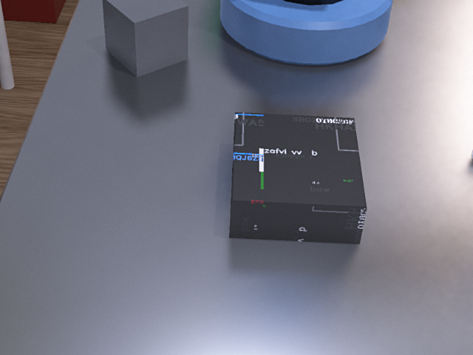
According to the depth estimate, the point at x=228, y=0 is 22.9 inches from the camera.
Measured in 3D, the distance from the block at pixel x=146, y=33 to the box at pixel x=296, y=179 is 6.6 inches.
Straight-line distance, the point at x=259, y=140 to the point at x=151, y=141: 3.0 inches.
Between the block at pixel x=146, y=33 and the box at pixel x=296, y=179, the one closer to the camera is the box.
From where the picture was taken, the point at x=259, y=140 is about 18.3 inches away.
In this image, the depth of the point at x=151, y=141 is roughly 19.9 inches.
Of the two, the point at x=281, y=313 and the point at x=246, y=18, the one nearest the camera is the point at x=281, y=313.
